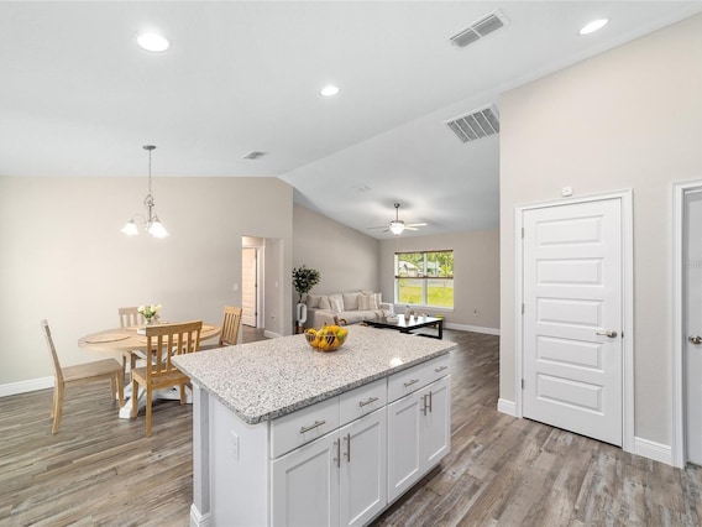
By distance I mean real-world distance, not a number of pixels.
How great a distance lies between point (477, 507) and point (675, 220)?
243 cm

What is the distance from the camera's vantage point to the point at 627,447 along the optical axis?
2787 millimetres

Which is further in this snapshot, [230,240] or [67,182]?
[230,240]

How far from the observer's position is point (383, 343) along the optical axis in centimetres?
255

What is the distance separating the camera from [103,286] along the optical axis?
14.2ft

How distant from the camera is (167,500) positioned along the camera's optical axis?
2.09 meters

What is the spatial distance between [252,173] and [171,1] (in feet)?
13.2

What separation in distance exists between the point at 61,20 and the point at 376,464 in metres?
2.78

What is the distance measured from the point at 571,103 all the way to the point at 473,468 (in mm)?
3057

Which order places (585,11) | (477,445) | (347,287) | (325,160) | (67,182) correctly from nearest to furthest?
(585,11)
(477,445)
(67,182)
(325,160)
(347,287)

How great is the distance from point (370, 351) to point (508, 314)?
1.83 meters

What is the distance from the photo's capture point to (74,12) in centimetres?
161

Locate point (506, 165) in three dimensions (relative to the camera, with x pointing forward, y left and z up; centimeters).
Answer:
(347, -152, 97)

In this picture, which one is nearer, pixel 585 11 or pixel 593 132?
pixel 585 11

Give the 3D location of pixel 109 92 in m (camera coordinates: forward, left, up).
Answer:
(2.35, 1.71, 1.21)

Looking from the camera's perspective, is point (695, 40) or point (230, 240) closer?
point (695, 40)

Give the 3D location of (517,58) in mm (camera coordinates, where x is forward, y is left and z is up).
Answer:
(2786, -1304, 1615)

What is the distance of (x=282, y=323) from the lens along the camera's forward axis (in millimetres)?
6927

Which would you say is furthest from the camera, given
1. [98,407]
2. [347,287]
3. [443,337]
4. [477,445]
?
[347,287]

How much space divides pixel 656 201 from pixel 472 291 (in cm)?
570

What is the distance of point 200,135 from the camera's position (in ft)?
11.3

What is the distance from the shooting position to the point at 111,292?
14.4 ft

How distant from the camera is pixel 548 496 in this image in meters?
2.22
